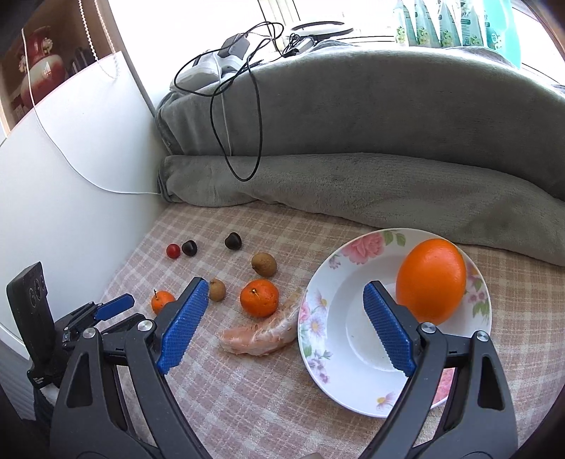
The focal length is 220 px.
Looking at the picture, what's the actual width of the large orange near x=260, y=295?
39 millimeters
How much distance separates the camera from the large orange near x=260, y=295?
204 millimeters
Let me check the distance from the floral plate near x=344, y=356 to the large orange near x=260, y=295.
99 millimeters
